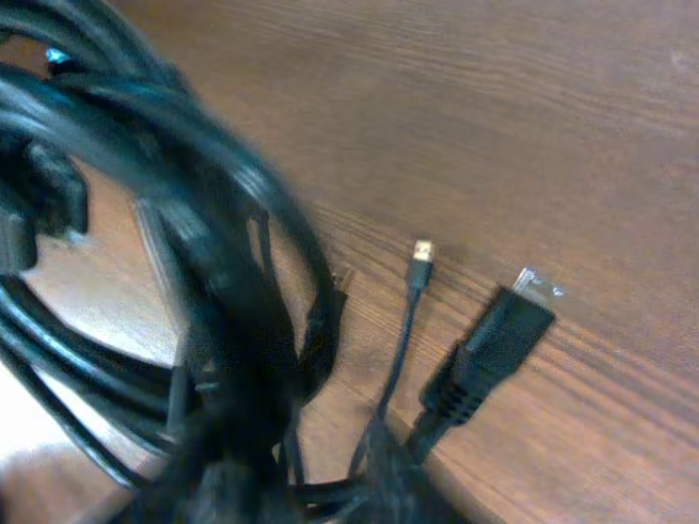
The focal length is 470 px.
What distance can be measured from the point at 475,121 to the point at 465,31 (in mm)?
88

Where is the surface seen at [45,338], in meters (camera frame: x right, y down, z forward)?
(-0.074, 0.019, 0.108)

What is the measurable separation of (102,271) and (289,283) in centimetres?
19.6

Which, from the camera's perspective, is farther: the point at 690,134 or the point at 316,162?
the point at 316,162

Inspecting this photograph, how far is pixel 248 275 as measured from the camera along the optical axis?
0.315 feet

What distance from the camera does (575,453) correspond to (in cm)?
26.6

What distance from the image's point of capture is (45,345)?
108 millimetres

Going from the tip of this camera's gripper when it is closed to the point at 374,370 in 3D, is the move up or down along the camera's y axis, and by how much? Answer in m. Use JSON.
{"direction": "down", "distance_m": 0.036}

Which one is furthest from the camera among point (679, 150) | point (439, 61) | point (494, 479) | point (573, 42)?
point (439, 61)

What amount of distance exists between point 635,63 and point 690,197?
104mm

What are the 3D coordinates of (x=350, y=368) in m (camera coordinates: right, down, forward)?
(0.000, 0.071, 0.318)

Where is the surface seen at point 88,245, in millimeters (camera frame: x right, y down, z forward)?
(-255, -16, 436)

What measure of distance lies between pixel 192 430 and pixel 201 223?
37 mm

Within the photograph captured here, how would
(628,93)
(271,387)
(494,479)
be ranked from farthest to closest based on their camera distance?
(628,93) → (494,479) → (271,387)

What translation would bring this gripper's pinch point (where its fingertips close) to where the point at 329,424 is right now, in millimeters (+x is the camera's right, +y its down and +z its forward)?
(-3, 72, 215)

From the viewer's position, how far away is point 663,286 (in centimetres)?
28.3

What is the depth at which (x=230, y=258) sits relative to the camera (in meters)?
0.093

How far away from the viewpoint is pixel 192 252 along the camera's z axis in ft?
0.290

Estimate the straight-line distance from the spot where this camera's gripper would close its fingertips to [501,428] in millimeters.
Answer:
218

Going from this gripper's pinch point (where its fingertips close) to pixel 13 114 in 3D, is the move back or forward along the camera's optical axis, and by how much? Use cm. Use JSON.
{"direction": "back", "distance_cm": 1.9}

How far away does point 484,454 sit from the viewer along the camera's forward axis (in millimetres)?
278

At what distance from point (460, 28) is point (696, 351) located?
0.924ft

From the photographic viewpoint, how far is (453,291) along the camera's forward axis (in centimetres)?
31.6

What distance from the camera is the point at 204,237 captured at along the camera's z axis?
88 mm

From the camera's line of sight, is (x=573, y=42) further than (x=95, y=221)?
No

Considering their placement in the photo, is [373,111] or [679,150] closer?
[679,150]

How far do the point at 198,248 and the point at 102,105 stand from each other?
3.0 centimetres
